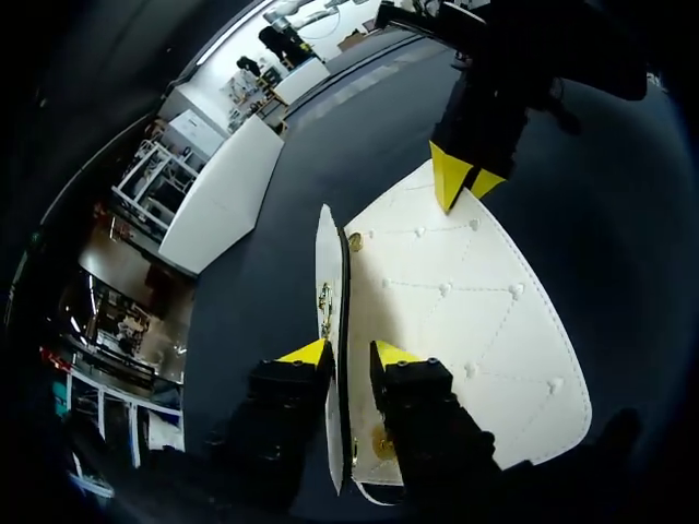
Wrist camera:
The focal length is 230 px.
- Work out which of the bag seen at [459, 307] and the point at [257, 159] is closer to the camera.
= bag seen at [459, 307]
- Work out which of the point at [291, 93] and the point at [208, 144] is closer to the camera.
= point at [291, 93]
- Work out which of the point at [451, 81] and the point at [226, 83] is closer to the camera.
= point at [451, 81]
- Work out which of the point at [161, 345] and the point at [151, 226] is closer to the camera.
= point at [151, 226]
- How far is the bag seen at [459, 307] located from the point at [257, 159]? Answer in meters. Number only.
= 0.58
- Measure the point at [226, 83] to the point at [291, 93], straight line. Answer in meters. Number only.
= 4.70
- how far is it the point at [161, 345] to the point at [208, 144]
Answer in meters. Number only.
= 3.84
